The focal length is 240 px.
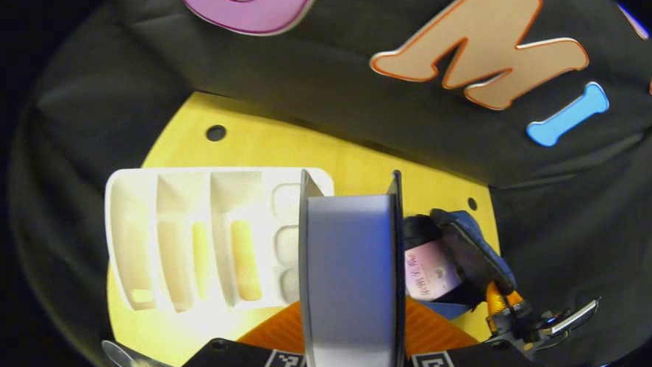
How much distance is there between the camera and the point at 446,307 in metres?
0.367

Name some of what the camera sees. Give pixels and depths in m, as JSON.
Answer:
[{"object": "dark-covered book", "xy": [350, 307], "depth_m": 0.077}, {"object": "white bookshelf", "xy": [198, 241], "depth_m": 0.451}]

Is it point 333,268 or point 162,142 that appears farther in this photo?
point 162,142

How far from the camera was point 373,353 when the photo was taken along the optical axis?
0.068 m

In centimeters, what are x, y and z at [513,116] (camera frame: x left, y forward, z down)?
(-35.5, 33.4, -15.8)

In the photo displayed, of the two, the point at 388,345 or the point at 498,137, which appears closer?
the point at 388,345

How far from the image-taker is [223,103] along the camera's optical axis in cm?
63.8

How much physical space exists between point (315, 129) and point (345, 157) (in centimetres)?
12.5

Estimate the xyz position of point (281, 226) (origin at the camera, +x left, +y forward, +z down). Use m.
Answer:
(0.079, 0.395, 0.082)

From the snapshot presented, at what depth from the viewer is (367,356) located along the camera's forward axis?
68 mm

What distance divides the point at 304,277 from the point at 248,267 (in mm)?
447

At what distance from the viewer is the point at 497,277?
0.268 meters

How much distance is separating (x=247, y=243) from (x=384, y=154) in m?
0.465

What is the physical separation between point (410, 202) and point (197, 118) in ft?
2.226

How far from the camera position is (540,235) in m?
0.534

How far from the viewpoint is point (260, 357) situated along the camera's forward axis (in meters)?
0.063

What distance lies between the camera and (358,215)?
0.298 feet

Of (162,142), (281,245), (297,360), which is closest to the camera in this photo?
(297,360)
